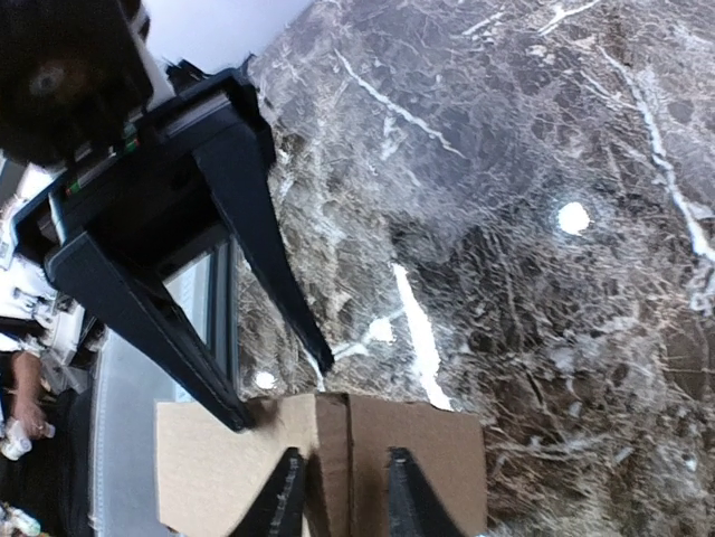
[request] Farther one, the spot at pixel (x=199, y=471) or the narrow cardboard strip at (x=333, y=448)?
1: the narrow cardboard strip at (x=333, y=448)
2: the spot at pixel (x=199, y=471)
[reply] 2
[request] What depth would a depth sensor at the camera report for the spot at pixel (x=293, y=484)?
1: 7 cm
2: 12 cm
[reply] 1
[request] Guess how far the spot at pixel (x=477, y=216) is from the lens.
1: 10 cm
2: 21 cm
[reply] 2
